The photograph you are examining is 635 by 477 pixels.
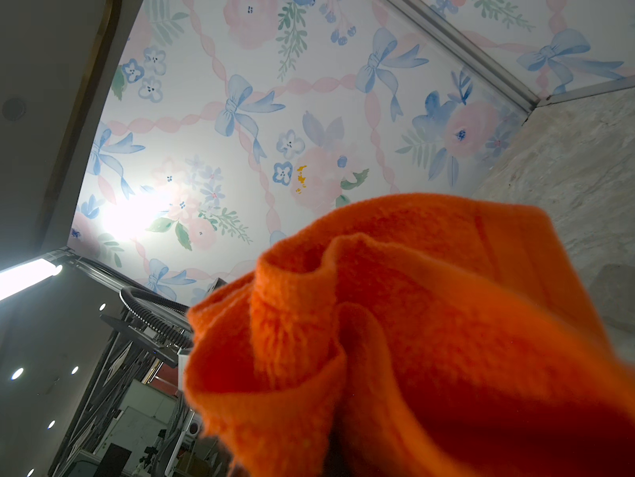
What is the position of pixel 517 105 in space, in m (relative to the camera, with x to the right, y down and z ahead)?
(0.517, -0.322, 0.747)

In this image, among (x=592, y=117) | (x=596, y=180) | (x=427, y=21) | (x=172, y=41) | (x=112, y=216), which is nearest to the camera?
(x=596, y=180)

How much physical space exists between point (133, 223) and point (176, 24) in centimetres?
50.3

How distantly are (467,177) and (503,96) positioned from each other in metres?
0.205

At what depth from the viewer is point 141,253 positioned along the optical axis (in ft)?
2.526

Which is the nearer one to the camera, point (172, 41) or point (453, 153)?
point (172, 41)

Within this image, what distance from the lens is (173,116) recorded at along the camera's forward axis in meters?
0.669

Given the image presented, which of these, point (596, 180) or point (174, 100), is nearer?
point (596, 180)

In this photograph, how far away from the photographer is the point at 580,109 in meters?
0.582

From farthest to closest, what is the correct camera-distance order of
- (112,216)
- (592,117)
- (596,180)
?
(112,216) > (592,117) > (596,180)

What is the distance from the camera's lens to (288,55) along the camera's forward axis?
674 millimetres

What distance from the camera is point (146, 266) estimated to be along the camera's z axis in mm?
784

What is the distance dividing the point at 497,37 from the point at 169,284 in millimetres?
1045

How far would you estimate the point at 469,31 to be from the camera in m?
0.657

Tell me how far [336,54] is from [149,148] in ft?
1.791

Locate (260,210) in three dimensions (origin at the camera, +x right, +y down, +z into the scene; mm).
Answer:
(-169, -76, 757)

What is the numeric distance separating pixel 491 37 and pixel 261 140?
576mm

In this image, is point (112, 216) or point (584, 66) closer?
point (584, 66)

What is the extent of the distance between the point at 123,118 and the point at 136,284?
0.457 metres

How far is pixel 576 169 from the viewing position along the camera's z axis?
0.523 m

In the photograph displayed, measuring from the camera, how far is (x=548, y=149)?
0.599 m

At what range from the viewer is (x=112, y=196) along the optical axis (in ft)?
2.343

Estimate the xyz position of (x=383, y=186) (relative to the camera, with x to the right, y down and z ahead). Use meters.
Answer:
(0.182, -0.138, 0.781)
